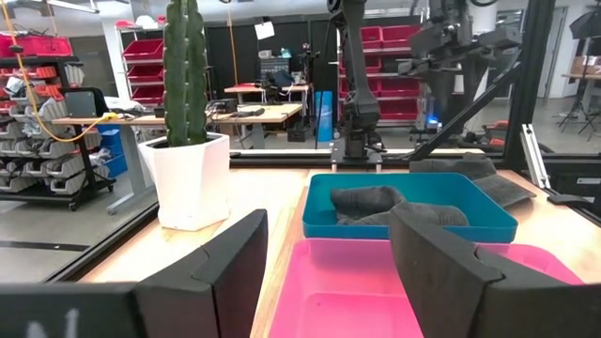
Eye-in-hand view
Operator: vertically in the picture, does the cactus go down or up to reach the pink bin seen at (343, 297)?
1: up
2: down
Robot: 2
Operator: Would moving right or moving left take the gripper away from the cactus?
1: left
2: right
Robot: 2
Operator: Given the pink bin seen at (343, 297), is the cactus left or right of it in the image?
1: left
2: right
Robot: 1
